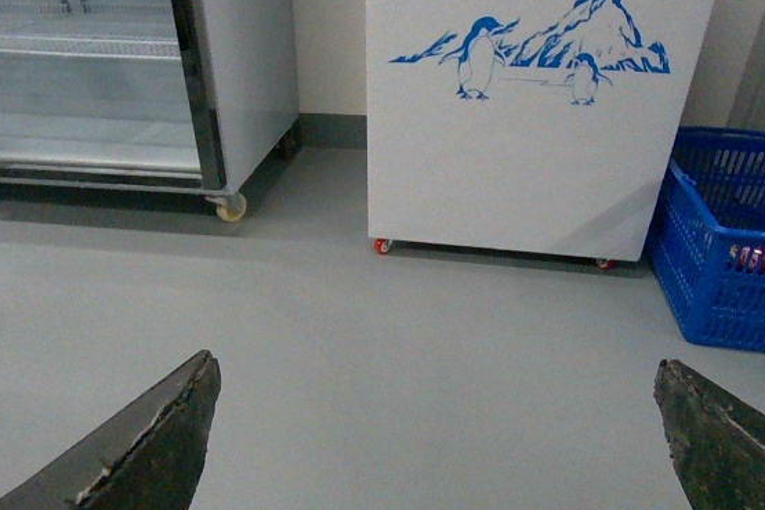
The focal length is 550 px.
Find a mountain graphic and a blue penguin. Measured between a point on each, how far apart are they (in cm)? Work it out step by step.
Mountain graphic: pixel (598, 26), depth: about 77.3 cm
Blue penguin: pixel (478, 54), depth: about 81.3 cm
Difference in the image plane: about 16.5 cm
Depth difference = 81.3 - 77.3 = 4.0 cm
Distance = sqrt(difference in the image plane^2 + depth difference^2) = sqrt(16.5^2 + 4.0^2) = 17.0 cm
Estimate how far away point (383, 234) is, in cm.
98.6
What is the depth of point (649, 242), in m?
0.96
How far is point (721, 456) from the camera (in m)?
0.08
